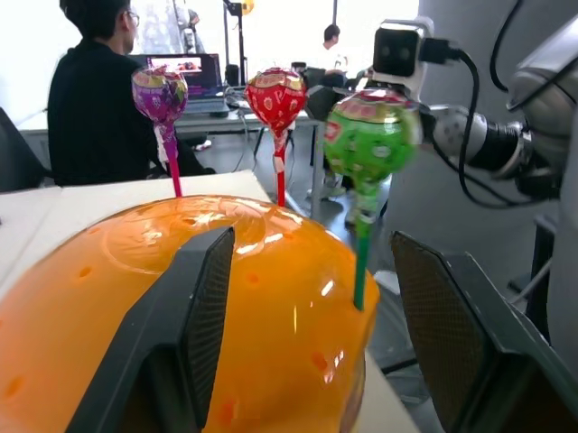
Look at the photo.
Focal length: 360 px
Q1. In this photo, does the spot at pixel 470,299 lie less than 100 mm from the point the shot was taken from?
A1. yes

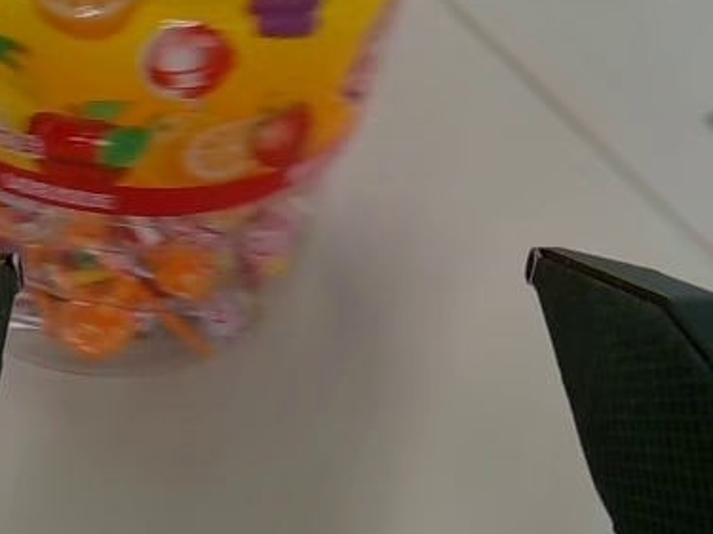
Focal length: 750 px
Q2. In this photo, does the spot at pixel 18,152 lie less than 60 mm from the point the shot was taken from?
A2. no

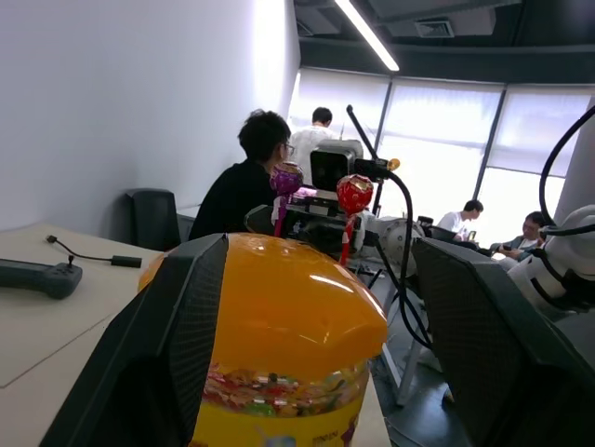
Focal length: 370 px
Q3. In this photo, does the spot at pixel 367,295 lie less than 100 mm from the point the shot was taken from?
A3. no

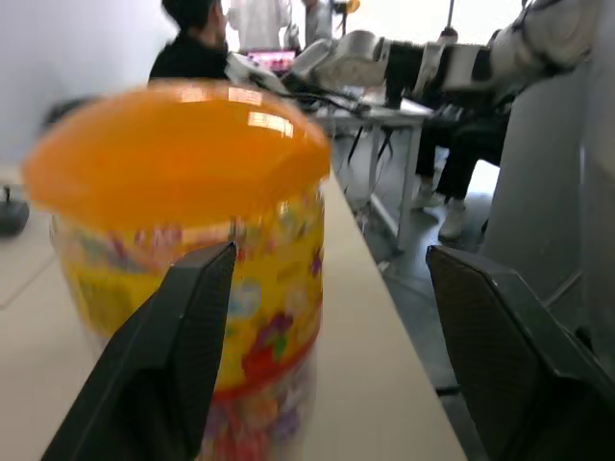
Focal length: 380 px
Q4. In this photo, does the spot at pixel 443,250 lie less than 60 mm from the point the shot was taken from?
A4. no

